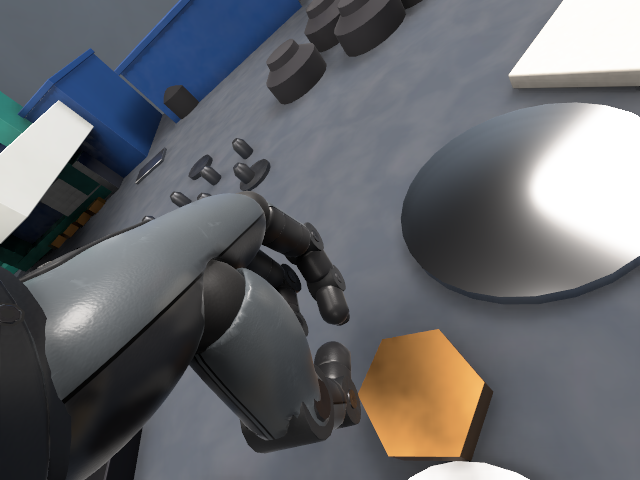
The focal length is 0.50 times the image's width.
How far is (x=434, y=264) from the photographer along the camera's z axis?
214mm

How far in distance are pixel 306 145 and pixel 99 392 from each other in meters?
0.404

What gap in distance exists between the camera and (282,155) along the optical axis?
0.454 m

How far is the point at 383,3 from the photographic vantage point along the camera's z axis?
0.440 metres

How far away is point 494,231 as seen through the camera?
0.203 m

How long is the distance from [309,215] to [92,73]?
1041 mm

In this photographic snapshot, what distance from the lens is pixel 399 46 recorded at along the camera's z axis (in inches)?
16.89

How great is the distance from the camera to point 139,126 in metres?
1.036

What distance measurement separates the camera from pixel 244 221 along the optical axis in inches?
4.35

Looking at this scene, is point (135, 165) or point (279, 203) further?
point (135, 165)

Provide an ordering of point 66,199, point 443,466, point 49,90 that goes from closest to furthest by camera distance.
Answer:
point 443,466 < point 49,90 < point 66,199

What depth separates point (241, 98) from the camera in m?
0.727

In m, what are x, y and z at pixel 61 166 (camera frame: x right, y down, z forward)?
(-0.560, -0.159, 0.719)

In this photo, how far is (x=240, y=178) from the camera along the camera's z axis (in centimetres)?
45.4

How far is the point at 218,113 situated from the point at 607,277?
2.567ft

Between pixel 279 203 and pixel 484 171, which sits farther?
pixel 279 203

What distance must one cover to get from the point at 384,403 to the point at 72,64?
1183 mm

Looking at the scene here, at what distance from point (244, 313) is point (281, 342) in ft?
0.045

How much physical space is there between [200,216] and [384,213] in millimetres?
204

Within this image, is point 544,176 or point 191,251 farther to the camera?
point 544,176

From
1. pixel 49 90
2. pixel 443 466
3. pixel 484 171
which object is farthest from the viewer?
pixel 49 90

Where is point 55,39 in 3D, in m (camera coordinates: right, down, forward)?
(-1.183, -0.897, 1.484)

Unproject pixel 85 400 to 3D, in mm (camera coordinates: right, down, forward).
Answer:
(-37, 25, 53)
